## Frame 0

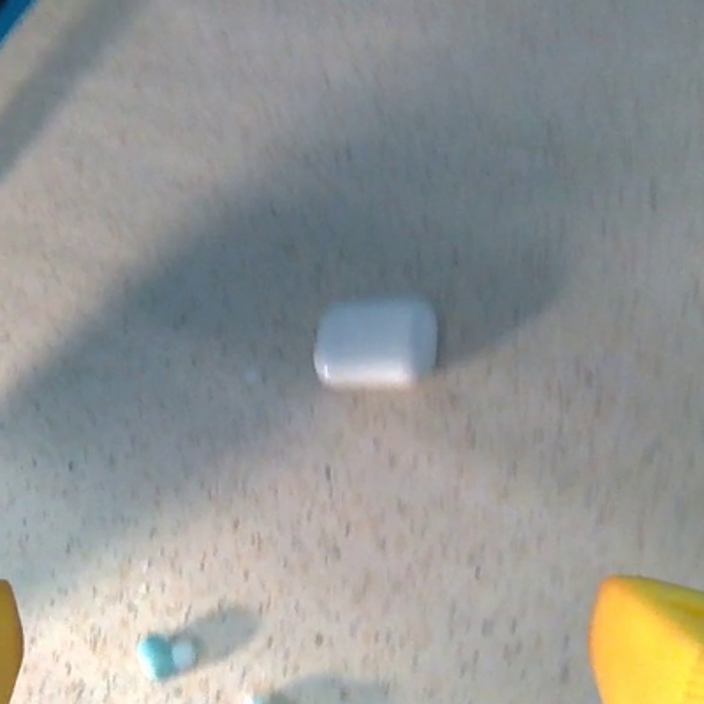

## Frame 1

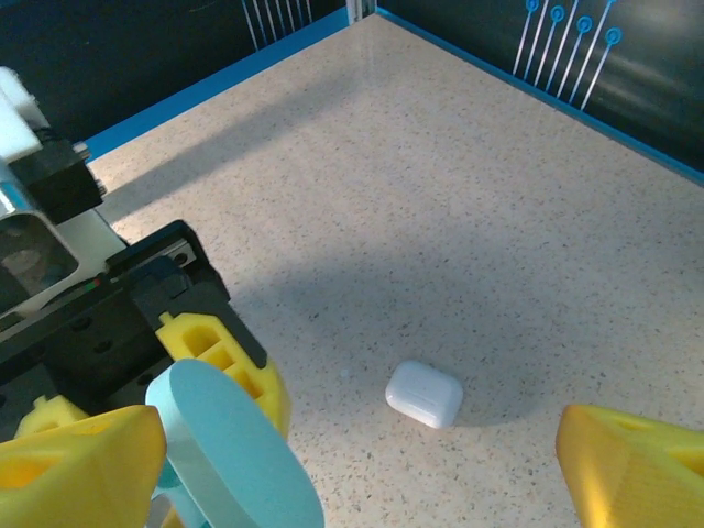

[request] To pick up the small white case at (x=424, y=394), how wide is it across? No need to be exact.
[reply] 6 centimeters.
